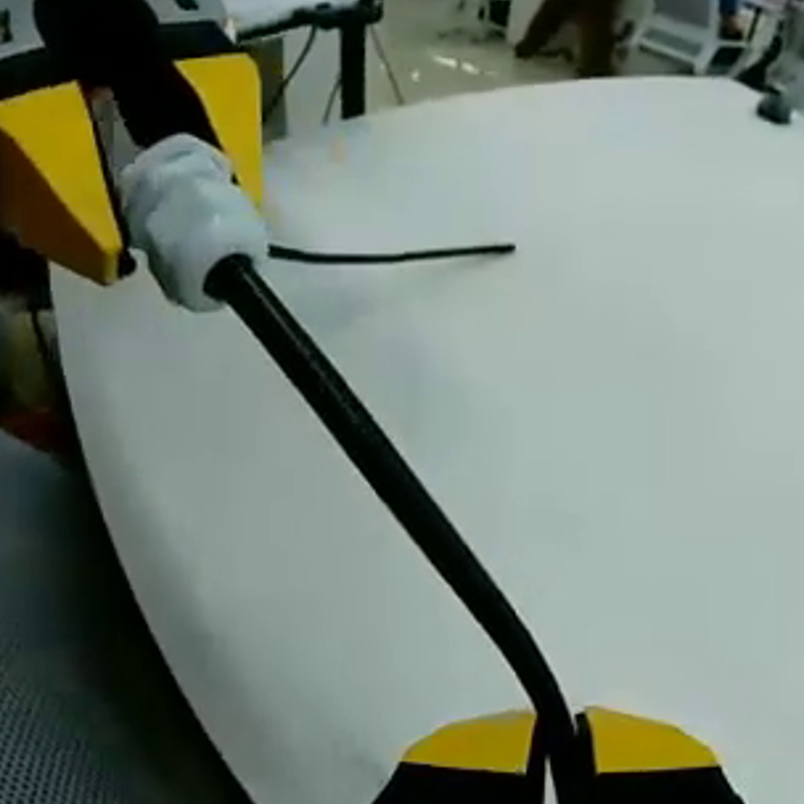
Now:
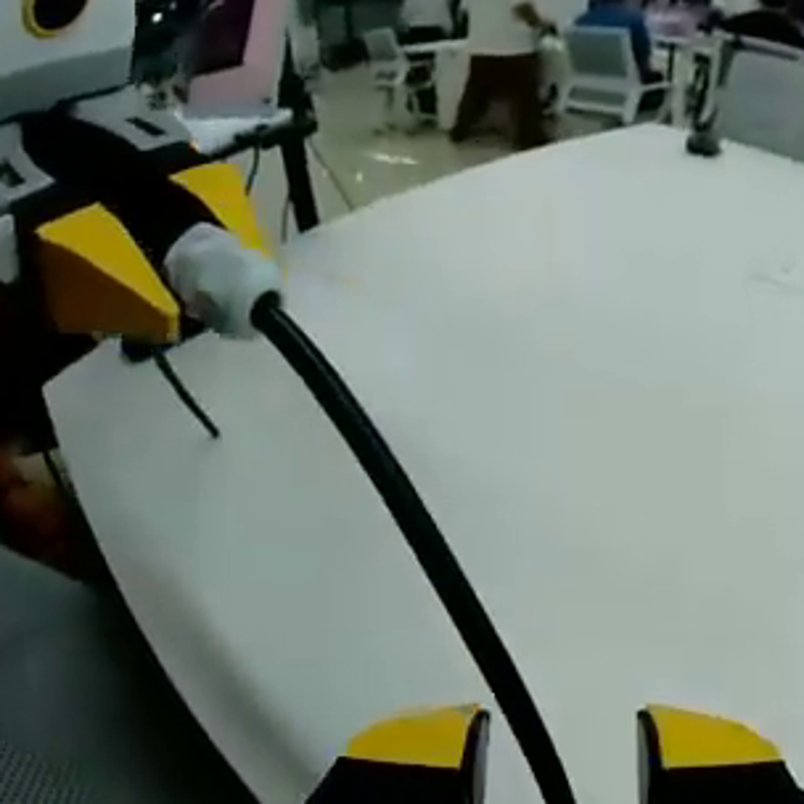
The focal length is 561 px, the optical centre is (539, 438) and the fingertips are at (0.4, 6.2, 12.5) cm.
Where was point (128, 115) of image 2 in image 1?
out of view
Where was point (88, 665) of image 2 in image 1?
[45, 546]
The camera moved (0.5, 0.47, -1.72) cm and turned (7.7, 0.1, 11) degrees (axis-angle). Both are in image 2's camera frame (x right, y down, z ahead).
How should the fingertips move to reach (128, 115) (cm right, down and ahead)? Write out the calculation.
In image 1: out of view, so can't triangulate
Depth ≈ 13.3 cm
Right of the camera ≈ -14.6 cm
Down from the camera ≈ -11.5 cm
From the fingertips = (right, down, depth) - fingertips = (-14.6, -11.5, 13.3) - (0.4, 6.2, 12.5) = (-15.0, -17.7, 0.8) cm
Between the fingers? no
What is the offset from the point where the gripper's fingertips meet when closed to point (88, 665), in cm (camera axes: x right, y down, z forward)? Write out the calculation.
In image 1: (45, 546)
Lens distortion: too large to triangulate
Depth ≈ 19.9 cm
Right of the camera ≈ -23.0 cm
Down from the camera ≈ 11.6 cm
From the fingertips = (right, down, depth) - fingertips = (-23.0, 11.6, 19.9) - (0.4, 6.2, 12.5) = (-23.4, 5.4, 7.4) cm
Between the fingers? no
